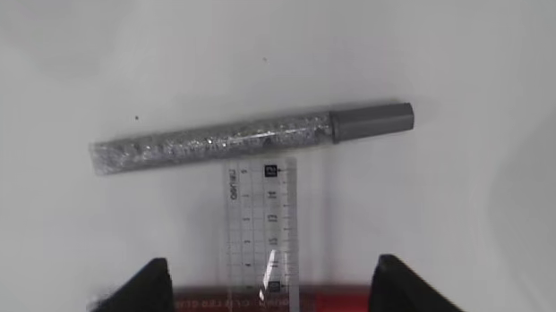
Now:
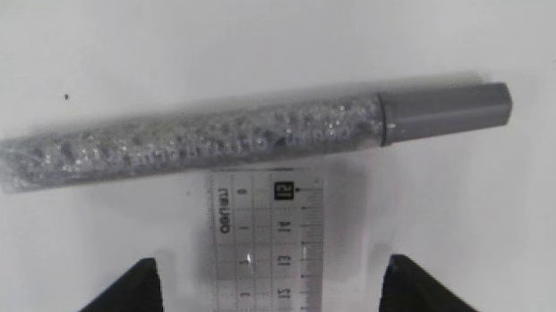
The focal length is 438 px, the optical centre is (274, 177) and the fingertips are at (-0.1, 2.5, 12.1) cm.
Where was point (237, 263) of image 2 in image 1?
[242, 219]
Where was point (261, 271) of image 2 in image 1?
[257, 225]
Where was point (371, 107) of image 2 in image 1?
[324, 118]
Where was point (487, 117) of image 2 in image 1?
[397, 123]
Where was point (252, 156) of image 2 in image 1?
[250, 149]
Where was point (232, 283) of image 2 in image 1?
[238, 233]
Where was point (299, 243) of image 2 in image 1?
[282, 206]
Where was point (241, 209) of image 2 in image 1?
[243, 183]
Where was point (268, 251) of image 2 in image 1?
[261, 211]
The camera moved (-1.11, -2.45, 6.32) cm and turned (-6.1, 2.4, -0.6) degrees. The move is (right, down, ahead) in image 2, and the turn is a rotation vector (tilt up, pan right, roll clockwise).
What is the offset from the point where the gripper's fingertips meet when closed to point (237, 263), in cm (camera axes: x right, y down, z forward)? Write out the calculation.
In image 1: (242, 219)
Lens distortion: small
Corrected for the turn = (242, 219) rotated by (6.1, -2.4, 0.6) degrees = (223, 172)
Disparity in y = 172 - 263 = -91 px
Pixels from centre = 172 - 177 = -5 px
Depth = (focal length * move down - pixels from centre * move ahead) / disparity = (438 * (-2.45) - (-5) * 6.32) / (-91) = (-1073.1 - (-31.6)) / (-91) = -1041.5 / (-91) = 11.4 cm
Right of the camera = (x - centre x) * depth / focal length = (237 - 274) * 11.4 / 438 = -1.0 cm
Down from the camera = (y - centre y) * depth / focal length = (263 - 177) * 11.4 / 438 = 2.2 cm
Offset = (right, down, depth) - fingertips = (-1.0, 2.2, 11.4) - (-0.1, 2.5, 12.1) = (-0.9, -0.3, -0.7) cm
Would closing now pinch that exact spot? yes
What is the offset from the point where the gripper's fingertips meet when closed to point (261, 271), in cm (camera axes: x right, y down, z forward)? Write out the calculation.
In image 1: (257, 225)
Lens distortion: small
Corrected for the turn = (257, 225) rotated by (6.1, -2.4, 0.6) degrees = (238, 178)
Disparity in y = 178 - 271 = -93 px
Pixels from centre = 178 - 177 = 1 px
Depth = (focal length * move down - pixels from centre * move ahead) / disparity = (438 * (-2.45) - 1 * 6.32) / (-93) = (-1073.1 - 6.32) / (-93) = -1079.42 / (-93) = 11.6 cm
Right of the camera = (x - centre x) * depth / focal length = (261 - 274) * 11.6 / 438 = -0.3 cm
Down from the camera = (y - centre y) * depth / focal length = (271 - 177) * 11.6 / 438 = 2.5 cm
Offset = (right, down, depth) - fingertips = (-0.3, 2.5, 11.6) - (-0.1, 2.5, 12.1) = (-0.2, 0.0, -0.5) cm
Would closing now pinch that exact spot? yes
